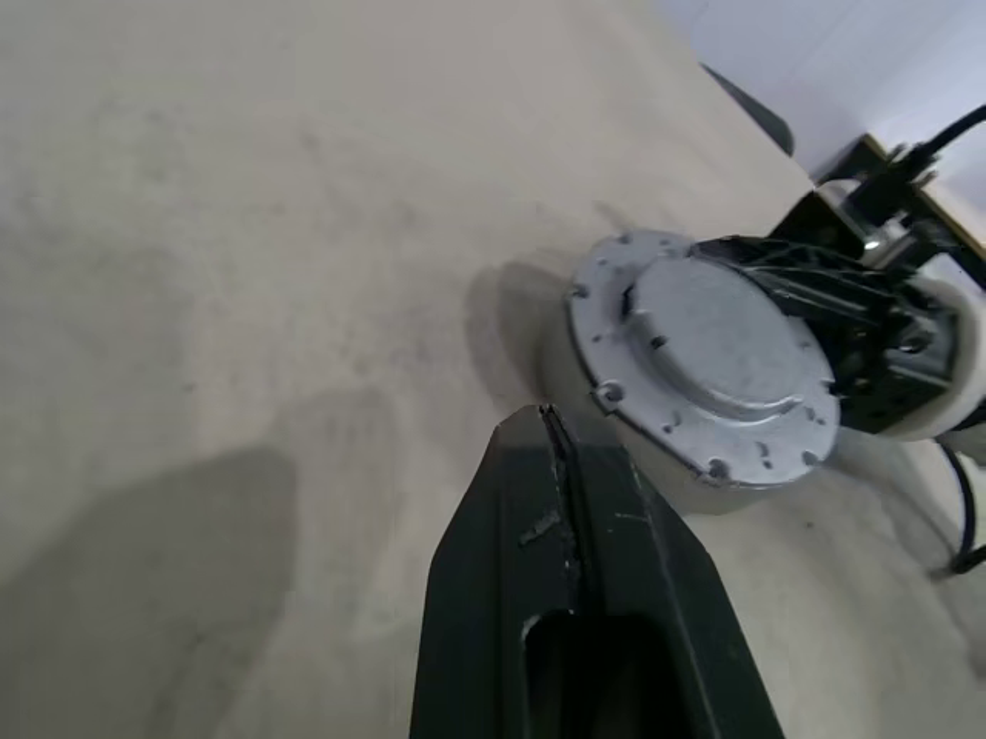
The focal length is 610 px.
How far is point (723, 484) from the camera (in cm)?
17.2
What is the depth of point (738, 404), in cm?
17.5
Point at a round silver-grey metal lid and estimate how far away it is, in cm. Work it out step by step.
Location: (689, 353)
Edges: (576, 277), (829, 448)
Size in the image = √((829 - 576)² + (448 - 277)²) = 305 px
Actual size ≈ 9.6 cm
Distance from the camera = focal length · actual size / size in the image = 610 · 9.6 / 305 = 19.2 cm
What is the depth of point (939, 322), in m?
0.217
